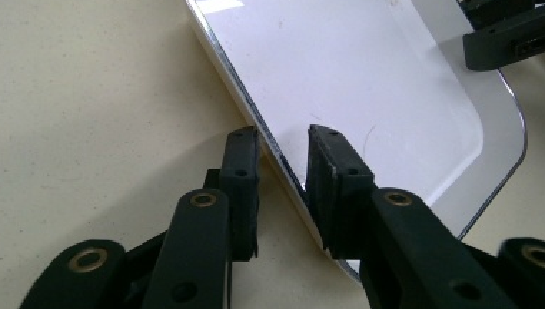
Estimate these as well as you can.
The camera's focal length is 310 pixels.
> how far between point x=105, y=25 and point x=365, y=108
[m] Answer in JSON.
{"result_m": 0.112}
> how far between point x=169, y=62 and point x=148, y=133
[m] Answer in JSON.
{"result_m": 0.032}
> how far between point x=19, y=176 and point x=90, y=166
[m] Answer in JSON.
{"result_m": 0.018}
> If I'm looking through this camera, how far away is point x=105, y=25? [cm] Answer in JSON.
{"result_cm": 11.4}
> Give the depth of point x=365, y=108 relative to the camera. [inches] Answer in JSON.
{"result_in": 5.6}
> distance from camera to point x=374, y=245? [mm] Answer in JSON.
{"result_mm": 69}
